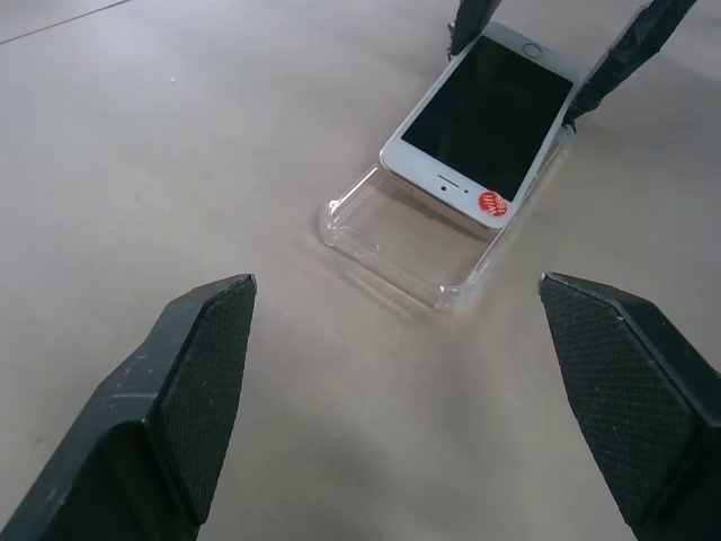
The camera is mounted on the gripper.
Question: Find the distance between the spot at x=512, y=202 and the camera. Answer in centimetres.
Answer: 16

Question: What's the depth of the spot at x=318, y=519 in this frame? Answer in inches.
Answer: 4

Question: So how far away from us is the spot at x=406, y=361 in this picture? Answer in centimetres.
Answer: 13

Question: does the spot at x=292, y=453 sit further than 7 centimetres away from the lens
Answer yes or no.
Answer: Yes

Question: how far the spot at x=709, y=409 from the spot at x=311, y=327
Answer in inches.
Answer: 4

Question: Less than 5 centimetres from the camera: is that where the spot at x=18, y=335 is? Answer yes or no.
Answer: No

